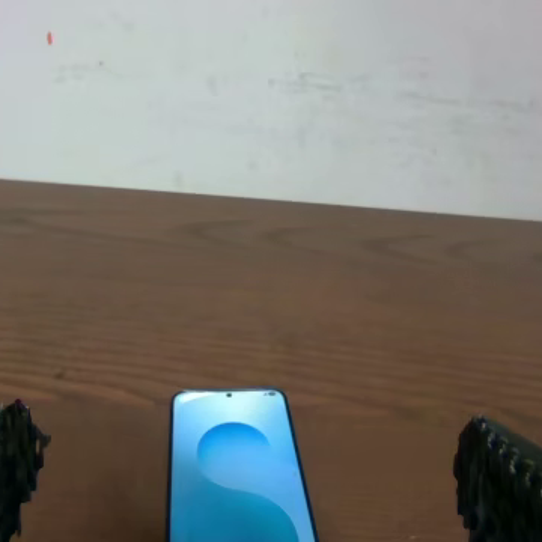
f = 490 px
<question>In this camera frame, is the phone at 238,502 above or below where the gripper is pointing, i.e. should it move up or down?</question>
<answer>down</answer>
<question>Left/right offset of the phone at 238,502 with respect to the end effector?</question>
<answer>left by 0.004 meters</answer>
